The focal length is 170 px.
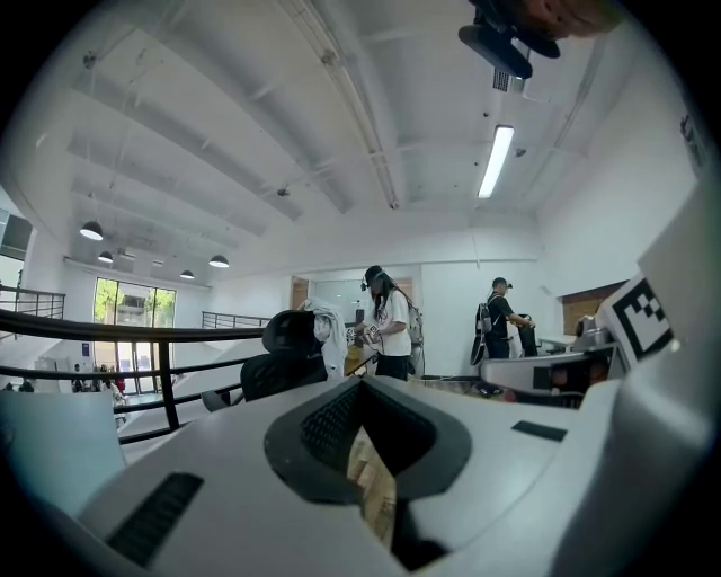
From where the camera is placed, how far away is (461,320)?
2.89 metres

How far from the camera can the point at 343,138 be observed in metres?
2.06

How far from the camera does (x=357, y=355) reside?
1.61 meters

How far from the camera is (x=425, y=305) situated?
3.18 m

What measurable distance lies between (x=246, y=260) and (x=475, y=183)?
6642 mm

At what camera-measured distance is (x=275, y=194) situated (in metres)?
3.42

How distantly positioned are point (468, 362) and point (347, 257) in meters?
3.30

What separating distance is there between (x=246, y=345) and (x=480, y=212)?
188.38 inches

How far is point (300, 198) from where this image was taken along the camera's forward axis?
3.62 metres

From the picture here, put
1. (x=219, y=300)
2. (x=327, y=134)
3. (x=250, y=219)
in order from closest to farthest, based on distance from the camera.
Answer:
(x=327, y=134) < (x=250, y=219) < (x=219, y=300)

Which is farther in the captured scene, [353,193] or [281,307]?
[281,307]

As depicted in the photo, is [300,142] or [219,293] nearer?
[300,142]

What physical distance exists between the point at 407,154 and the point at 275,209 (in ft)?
11.21

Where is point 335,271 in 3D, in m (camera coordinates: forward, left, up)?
(3.943, 0.578, 0.471)

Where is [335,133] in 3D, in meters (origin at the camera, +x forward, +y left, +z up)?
(1.986, 0.366, 2.340)

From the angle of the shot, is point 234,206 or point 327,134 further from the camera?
point 234,206

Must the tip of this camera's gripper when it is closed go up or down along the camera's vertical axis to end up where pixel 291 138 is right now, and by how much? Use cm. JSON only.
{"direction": "up", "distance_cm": 241.8}

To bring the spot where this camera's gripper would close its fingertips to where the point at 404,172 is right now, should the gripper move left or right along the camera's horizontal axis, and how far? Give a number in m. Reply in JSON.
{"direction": "right", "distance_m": 0.768}

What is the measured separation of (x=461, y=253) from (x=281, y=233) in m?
4.69

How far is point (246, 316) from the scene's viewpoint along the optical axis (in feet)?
16.86

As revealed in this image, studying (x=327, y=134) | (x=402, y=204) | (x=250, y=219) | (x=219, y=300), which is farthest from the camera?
(x=219, y=300)

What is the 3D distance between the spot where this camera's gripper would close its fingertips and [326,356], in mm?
490

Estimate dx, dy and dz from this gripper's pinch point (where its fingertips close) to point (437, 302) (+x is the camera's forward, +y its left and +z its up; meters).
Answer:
(2.978, -1.474, -0.165)

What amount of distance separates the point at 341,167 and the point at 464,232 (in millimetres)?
2590

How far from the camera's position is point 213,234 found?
425.9 centimetres

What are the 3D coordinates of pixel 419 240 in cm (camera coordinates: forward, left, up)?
(322.9, -119.1, 101.0)

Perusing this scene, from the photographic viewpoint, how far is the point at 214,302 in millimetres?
6053
